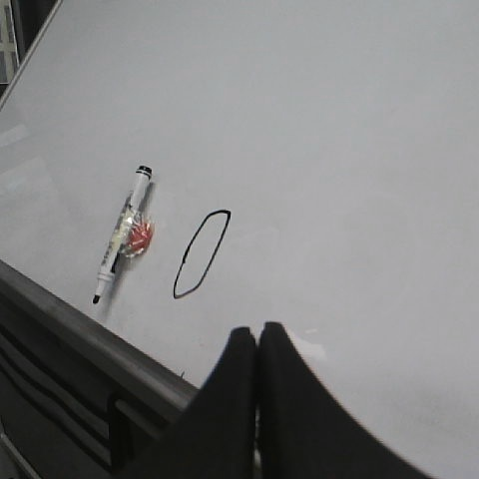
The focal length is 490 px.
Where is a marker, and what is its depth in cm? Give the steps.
Pixel: (143, 174)
Edge pixels: (95, 304), (146, 166)
Size in the image = sqrt((146 - 95)^2 + (304 - 166)^2) = 147 px
Physical size ≈ 13.6 cm
Depth = focal length * physical size / size in the image = 490 * 13.6 / 147 = 45.3 cm
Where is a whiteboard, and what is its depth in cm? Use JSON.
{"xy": [382, 144], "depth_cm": 35.0}
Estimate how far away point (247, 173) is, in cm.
41.6
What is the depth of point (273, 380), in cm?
8.7
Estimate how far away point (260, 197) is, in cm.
39.8
